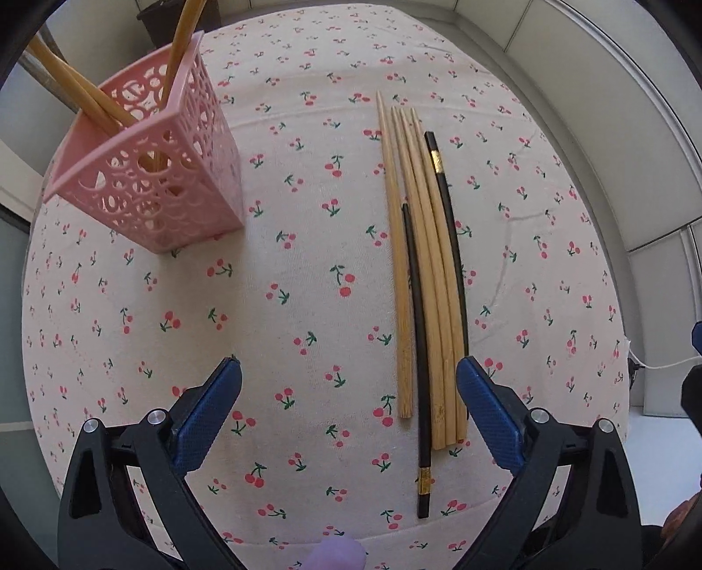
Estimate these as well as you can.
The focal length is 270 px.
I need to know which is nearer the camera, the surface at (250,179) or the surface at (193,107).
surface at (193,107)
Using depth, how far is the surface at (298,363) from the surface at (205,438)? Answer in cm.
7.2
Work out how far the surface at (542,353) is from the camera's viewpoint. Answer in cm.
14.7
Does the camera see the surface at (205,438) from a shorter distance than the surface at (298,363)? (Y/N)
Y
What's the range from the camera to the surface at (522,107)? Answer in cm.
20.5
